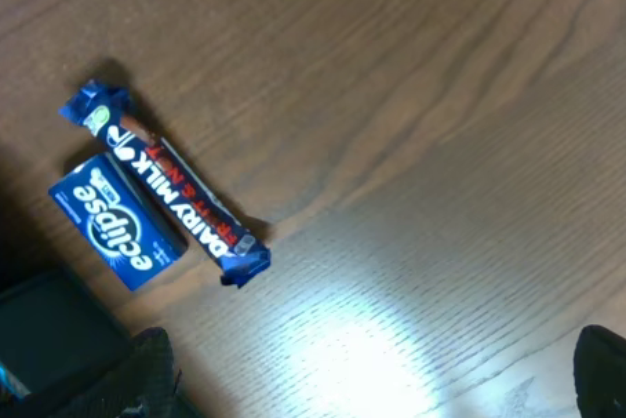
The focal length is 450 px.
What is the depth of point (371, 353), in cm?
31.3
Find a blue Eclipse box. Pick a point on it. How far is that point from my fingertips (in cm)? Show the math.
Where the fingertips would meet: at (367, 362), depth ≈ 9.5 cm
Blue Eclipse box: at (113, 214), depth ≈ 26.2 cm
Ahead = object depth - fingertip depth = 26.2 - 9.5 = 16.7 cm
Right of the fingertips ≈ -15.0 cm
Down from the fingertips ≈ -2.5 cm
Straight-line distance = √(ahead² + right² + down²) = √(16.7² + (-15.0)² + (-2.5)²) = 22.6 cm
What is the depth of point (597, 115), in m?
0.29
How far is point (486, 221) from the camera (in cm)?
30.0
